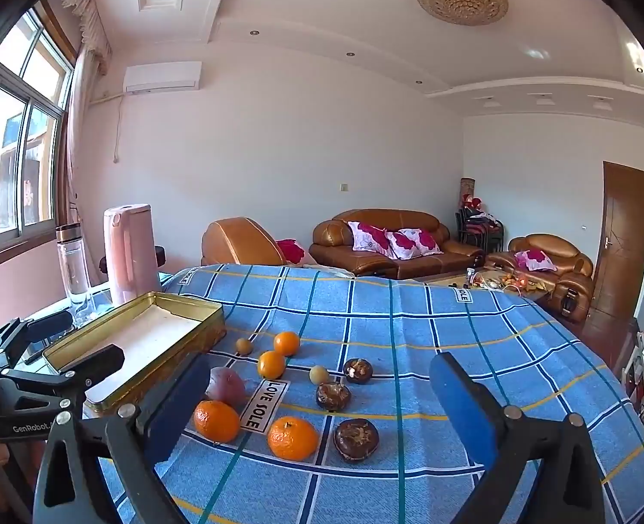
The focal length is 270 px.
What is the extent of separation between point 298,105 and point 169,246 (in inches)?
80.48

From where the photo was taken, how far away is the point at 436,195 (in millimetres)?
3809

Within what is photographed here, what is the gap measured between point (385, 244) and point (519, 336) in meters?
2.310

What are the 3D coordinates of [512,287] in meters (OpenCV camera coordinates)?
(1.369, 0.160, 1.537)

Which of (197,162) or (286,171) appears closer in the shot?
(197,162)

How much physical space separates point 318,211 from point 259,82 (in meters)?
1.631

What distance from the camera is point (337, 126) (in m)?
2.858

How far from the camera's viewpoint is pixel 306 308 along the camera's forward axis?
1.648 ft

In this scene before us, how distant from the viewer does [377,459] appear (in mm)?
196

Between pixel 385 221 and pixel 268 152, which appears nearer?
pixel 268 152

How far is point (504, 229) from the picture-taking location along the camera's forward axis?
11.353 ft

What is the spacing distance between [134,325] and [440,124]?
4.625 meters

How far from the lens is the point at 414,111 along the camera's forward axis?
3.320 meters

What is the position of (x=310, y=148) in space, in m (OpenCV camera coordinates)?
(-0.122, -1.274, 2.779)

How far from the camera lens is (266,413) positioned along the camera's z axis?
10.04 inches

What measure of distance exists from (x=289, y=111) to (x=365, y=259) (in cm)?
180.7

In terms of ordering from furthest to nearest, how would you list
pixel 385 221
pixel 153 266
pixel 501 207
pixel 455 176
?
1. pixel 455 176
2. pixel 501 207
3. pixel 385 221
4. pixel 153 266

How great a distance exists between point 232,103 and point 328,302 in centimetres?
262.1

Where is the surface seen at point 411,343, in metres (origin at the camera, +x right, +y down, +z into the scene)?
(0.148, 0.132, 0.403)

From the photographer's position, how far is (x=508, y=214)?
3.364m

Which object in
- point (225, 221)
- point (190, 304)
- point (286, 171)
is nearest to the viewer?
point (190, 304)

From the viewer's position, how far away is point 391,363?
355 millimetres

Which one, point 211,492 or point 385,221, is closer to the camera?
point 211,492
